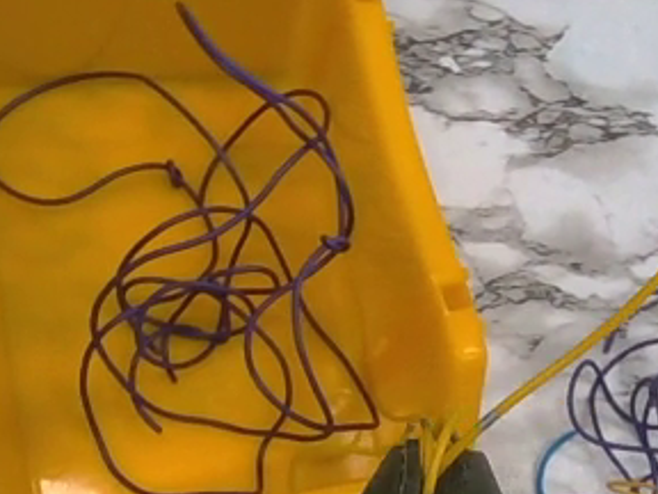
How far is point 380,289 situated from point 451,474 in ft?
0.411

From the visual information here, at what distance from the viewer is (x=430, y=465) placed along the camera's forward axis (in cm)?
13.3

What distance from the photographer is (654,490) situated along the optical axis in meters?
0.287

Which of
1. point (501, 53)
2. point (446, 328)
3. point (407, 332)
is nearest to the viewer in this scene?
point (446, 328)

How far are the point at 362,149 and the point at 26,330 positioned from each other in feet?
0.360

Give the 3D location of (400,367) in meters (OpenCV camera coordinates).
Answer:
(0.020, 0.033, 0.246)

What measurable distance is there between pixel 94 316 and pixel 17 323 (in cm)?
2.5

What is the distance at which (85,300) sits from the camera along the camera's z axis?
277 millimetres

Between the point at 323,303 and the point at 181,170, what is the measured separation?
0.061 m

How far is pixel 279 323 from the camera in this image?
11.22 inches

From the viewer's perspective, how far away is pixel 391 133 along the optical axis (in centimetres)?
23.3

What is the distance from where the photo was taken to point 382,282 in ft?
0.813

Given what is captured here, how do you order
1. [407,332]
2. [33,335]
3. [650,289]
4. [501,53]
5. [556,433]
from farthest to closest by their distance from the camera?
1. [501,53]
2. [650,289]
3. [556,433]
4. [33,335]
5. [407,332]

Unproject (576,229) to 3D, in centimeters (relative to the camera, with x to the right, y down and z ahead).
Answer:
(9.1, -0.7, 32.6)

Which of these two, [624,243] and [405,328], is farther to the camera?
[624,243]

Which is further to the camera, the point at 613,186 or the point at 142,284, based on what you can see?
the point at 613,186

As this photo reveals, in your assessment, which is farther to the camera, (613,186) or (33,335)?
(613,186)

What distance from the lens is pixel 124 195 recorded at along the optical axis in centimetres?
29.3

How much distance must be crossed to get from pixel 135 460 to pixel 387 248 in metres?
0.095

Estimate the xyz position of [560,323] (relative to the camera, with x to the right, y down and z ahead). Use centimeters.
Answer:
(8.1, 2.6, 30.8)

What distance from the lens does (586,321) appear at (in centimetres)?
31.1

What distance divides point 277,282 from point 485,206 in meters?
0.096

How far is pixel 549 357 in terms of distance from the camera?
302mm
